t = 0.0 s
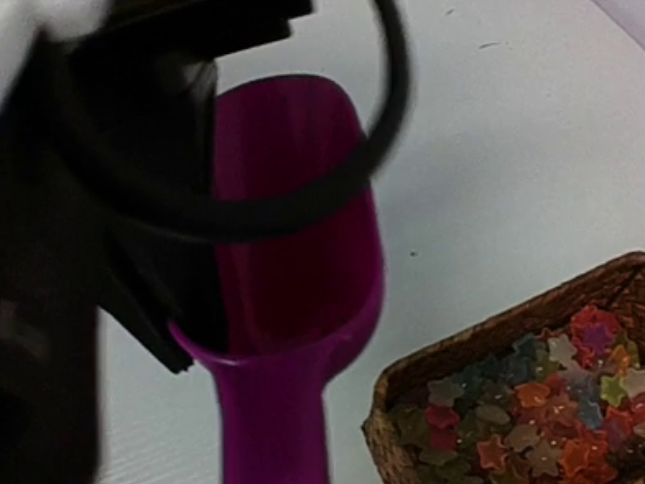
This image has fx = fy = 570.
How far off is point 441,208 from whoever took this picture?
Around 40.6 centimeters.
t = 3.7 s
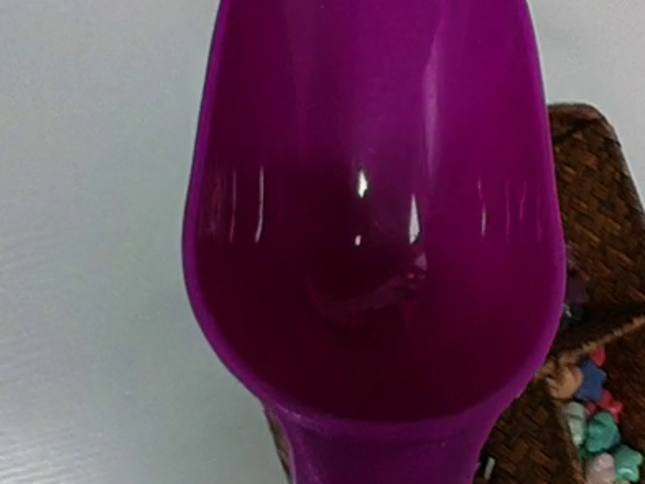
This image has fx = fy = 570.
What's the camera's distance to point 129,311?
Around 24.0 centimeters.
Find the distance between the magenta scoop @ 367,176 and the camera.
Around 10.9 centimeters.
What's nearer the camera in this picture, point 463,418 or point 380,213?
Point 463,418.
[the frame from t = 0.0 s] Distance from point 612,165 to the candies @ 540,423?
Around 24.9 centimeters.
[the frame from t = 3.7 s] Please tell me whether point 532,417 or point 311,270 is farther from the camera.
Point 532,417.
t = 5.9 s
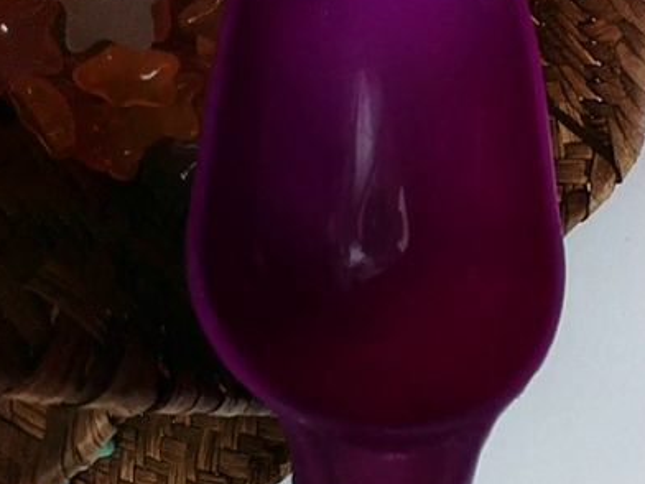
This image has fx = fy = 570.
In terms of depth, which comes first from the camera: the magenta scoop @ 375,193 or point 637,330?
The magenta scoop @ 375,193.
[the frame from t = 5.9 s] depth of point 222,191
Around 8.9 centimeters.
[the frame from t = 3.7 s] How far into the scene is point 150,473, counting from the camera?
Around 22.3 centimeters.
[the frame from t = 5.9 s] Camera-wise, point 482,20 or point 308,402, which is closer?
Point 308,402.
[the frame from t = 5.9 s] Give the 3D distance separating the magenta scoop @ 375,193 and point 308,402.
Around 4.2 centimeters.
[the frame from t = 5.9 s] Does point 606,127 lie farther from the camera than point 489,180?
Yes.
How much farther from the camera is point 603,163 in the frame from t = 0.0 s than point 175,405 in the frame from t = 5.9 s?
34.2 centimeters.
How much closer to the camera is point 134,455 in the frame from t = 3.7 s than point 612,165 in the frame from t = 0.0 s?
21.2 centimeters.
